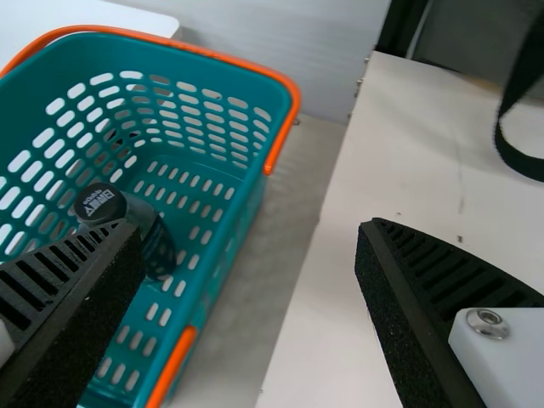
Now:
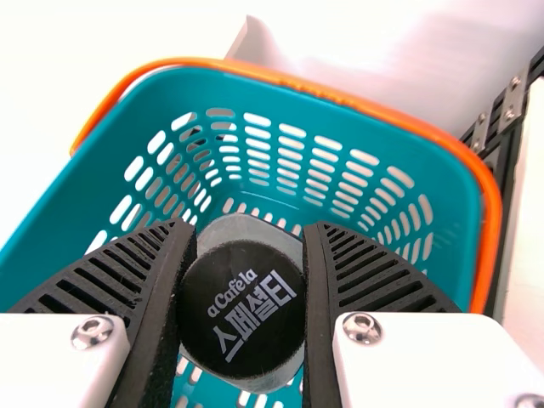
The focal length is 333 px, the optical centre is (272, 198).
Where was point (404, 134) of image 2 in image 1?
[252, 75]
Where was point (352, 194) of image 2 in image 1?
[241, 142]
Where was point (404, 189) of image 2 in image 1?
[267, 125]
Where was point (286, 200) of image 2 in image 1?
[199, 159]
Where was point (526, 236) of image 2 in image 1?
[350, 150]
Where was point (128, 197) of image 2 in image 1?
[50, 130]
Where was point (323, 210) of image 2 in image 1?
[228, 164]
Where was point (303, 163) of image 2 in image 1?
[201, 118]
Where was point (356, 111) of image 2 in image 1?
[220, 61]
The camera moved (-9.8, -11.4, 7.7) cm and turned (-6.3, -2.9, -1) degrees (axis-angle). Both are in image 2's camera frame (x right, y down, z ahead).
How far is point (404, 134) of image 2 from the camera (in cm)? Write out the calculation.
Match in image 1: (252, 75)
Lens distortion: small
With the camera's turn undone = (252, 75) rotated by (6.3, 2.9, 1) degrees = (271, 31)
Parallax in x = 271 − 404 = -133 px
Pixels from centre = 271 − 272 = -1 px
Depth = (focal length × move right − pixels from centre × move ahead) ÷ parallax = (333 × (-9.8) − (-1) × 7.7) ÷ (-133) = (-3263.4 − (-7.7)) ÷ (-133) = -3255.7 ÷ (-133) = 24.5 cm
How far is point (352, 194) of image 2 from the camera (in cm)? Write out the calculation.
Match in image 1: (241, 142)
Lens distortion: small
With the camera's turn undone = (241, 142) rotated by (6.3, 2.9, 1) degrees = (259, 103)
Parallax in x = 259 − 352 = -93 px
Pixels from centre = 259 − 272 = -13 px
Depth = (focal length × move right − pixels from centre × move ahead) ÷ parallax = (333 × (-9.8) − (-13) × 7.7) ÷ (-93) = (-3263.4 − (-100.1)) ÷ (-93) = -3163.3 ÷ (-93) = 34.0 cm
